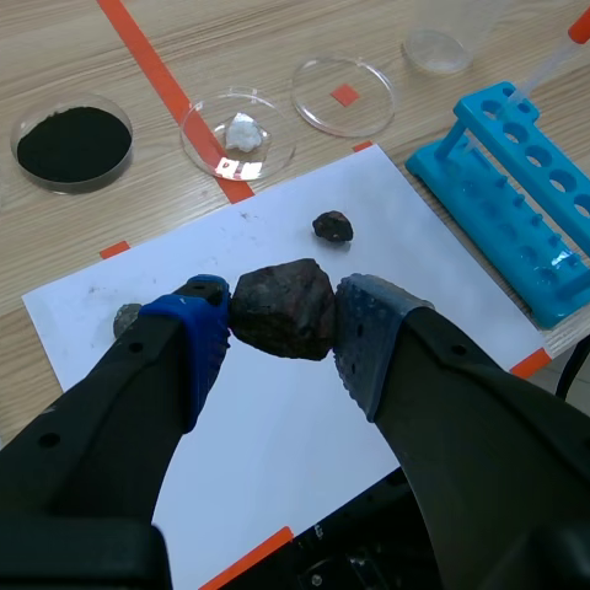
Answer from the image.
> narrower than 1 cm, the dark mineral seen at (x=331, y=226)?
no
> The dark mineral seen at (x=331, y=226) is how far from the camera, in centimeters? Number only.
33.9
